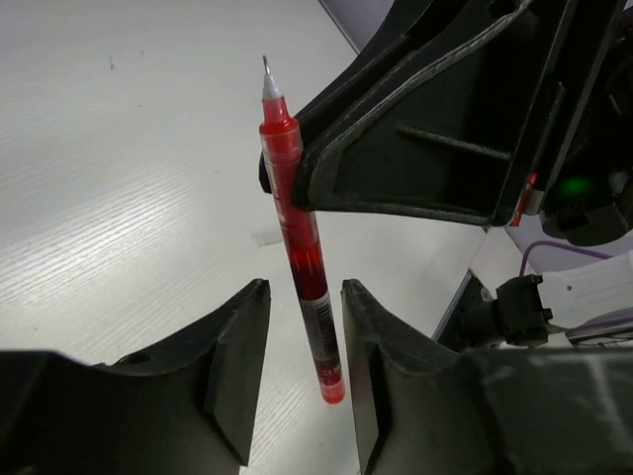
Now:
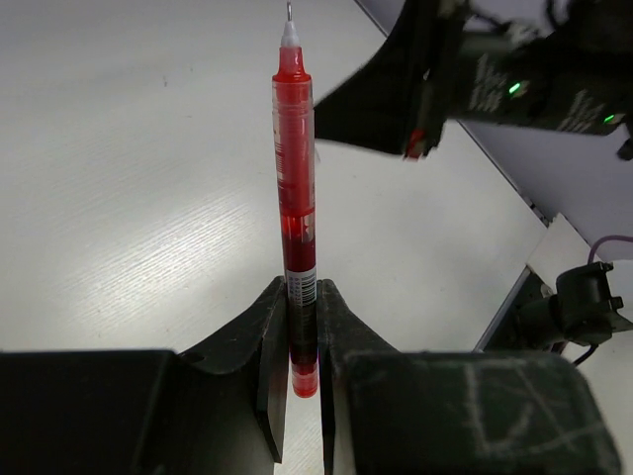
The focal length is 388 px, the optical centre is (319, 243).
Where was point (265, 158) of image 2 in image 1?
[221, 157]
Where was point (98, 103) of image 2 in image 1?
[27, 84]
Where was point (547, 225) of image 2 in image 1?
[485, 230]
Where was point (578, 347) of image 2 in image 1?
[510, 345]
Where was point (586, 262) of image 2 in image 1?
[519, 269]
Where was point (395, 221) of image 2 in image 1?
[351, 225]
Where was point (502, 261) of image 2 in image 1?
[448, 265]
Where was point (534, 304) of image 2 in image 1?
[477, 308]
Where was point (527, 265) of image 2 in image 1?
[469, 269]
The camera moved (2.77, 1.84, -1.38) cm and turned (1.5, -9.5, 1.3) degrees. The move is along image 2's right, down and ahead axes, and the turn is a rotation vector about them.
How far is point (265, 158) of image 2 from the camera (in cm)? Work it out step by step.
In image 1: (221, 157)
Lens distortion: small
With the camera's turn undone = (221, 157) rotated by (-1.5, 9.5, -1.3) degrees = (286, 171)
Shift in x = 286 - 265 = 21 px
Pixels from centre = 286 - 319 = -33 px
Depth = (focal length × move right - pixels from centre × move ahead) / shift = (388 × 2.77 - (-33) × (-1.38)) / 21 = (1074.76 - 45.54) / 21 = 1029.22 / 21 = 49.0 cm
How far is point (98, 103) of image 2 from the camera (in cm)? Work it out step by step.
In image 1: (27, 84)
Lens distortion: small
With the camera's turn undone = (27, 84) rotated by (-1.5, 9.5, -1.3) degrees = (117, 116)
Shift in x = 117 - 98 = 19 px
Pixels from centre = 117 - 319 = -202 px
Depth = (focal length × move right - pixels from centre × move ahead) / shift = (388 × 2.77 - (-202) × (-1.38)) / 19 = (1074.76 - 278.76) / 19 = 796 / 19 = 41.9 cm
